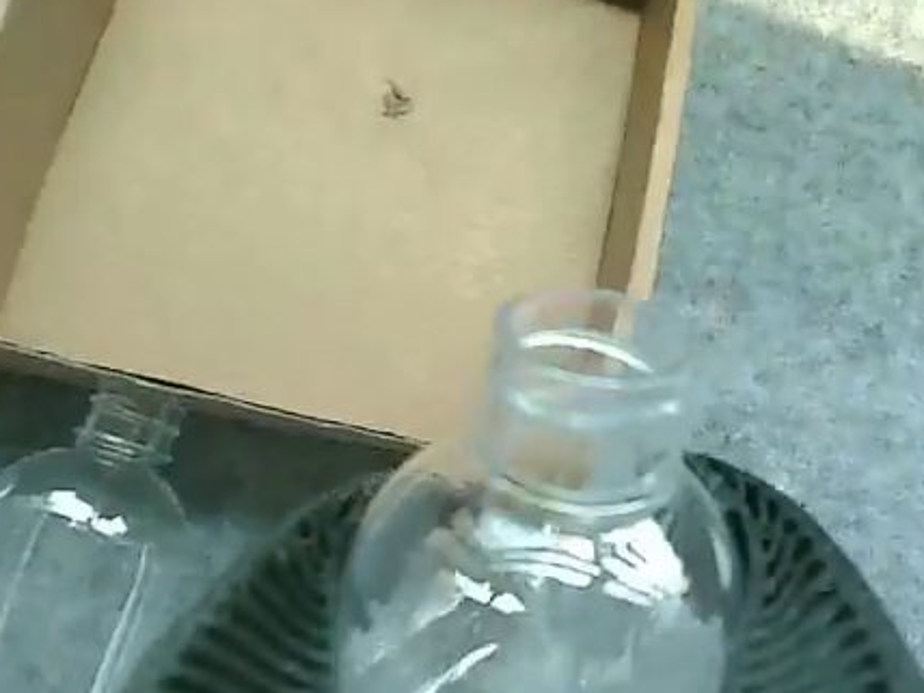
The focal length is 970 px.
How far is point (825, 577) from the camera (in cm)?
9.6
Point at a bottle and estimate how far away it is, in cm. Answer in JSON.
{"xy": [469, 624], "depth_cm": 9.7}
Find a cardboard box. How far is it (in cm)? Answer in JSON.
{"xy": [322, 72], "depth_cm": 26.3}
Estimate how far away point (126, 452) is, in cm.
21.3
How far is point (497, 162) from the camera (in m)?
0.263
